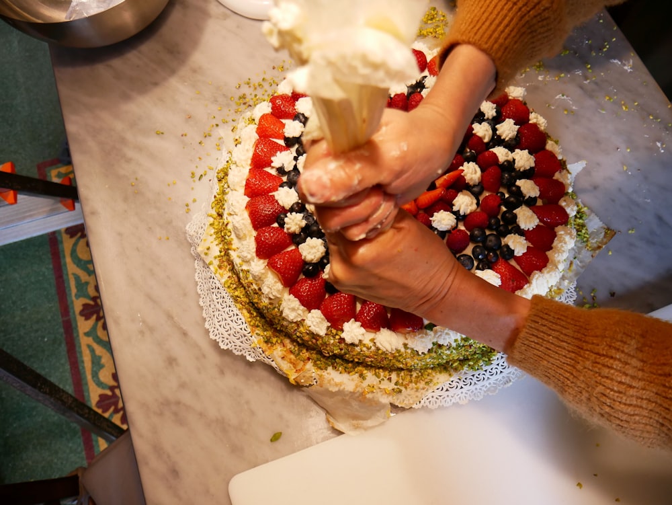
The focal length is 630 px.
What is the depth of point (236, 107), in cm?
67.3
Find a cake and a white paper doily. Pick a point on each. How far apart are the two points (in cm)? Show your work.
Cake: at (461, 207), depth ≈ 51.9 cm
White paper doily: at (243, 339), depth ≈ 57.0 cm
Offset across the image ≈ 22.0 cm
Depth offset = 57.0 - 51.9 = 5.1 cm
Total distance = sqrt(offset across the image^2 + depth offset^2) = sqrt(22.0^2 + 5.1^2) = 22.6 cm
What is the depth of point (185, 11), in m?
0.71
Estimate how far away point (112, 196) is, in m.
0.64
